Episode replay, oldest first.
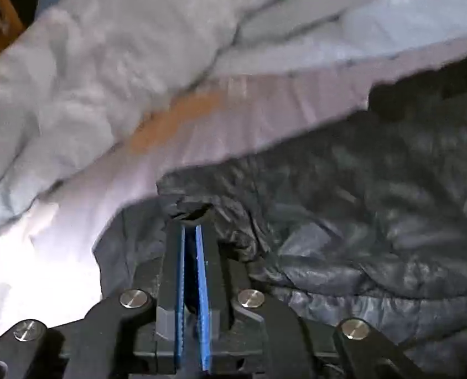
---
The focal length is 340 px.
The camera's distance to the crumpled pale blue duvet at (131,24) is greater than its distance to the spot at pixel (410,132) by 28.7 centimetres.
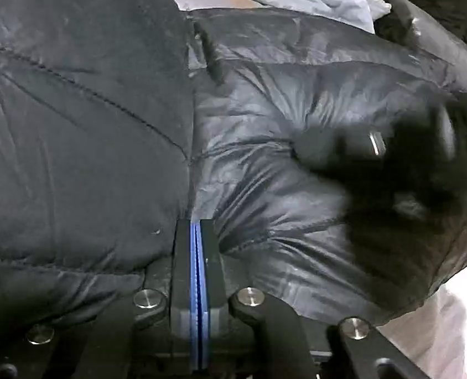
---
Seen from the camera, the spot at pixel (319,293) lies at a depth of 12.3 centimetres.
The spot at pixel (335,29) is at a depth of 19.6 centimetres.
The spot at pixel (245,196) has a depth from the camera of 13.7 centimetres.
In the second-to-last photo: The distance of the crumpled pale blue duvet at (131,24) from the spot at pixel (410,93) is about 43.7 centimetres.
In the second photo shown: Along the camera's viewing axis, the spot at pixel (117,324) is 7.0 centimetres out.
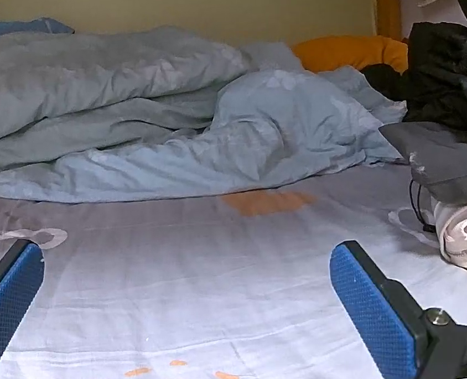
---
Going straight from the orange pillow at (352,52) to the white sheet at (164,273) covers 94.5 centimetres.
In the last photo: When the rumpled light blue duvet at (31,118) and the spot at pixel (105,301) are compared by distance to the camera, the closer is the spot at pixel (105,301).
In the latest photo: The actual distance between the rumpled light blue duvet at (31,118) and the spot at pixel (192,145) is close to 30.5 centimetres.
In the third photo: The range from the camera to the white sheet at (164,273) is 31.4 centimetres.
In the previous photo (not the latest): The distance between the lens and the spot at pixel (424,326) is 16.5 centimetres.
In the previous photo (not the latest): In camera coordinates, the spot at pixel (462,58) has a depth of 29.5 centimetres.
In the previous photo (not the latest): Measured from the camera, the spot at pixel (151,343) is 7.1 centimetres away.
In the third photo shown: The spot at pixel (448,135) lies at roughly 27.4 centimetres from the camera.
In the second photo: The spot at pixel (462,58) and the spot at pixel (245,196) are 32.9 centimetres apart.
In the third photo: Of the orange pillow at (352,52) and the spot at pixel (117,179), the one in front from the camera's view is the spot at pixel (117,179).
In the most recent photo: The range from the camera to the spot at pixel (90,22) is 90.0 centimetres.
